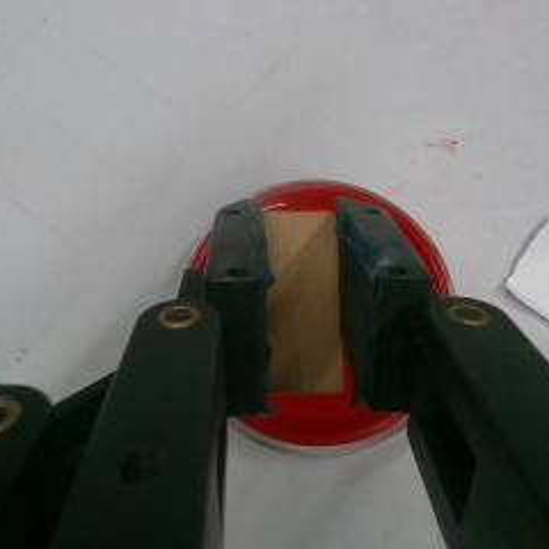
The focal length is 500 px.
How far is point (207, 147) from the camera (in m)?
0.170
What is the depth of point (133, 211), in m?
0.164
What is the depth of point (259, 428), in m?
0.133
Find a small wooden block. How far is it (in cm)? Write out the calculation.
Pixel: (300, 232)
Edges: (300, 214), (307, 393)
Size in the image = √((307 − 300)² + (393 − 214)²) = 179 px
Physical size ≈ 3.6 cm
Distance = focal length × physical size / size in the image = 500 × 3.6 / 179 = 10.1 cm
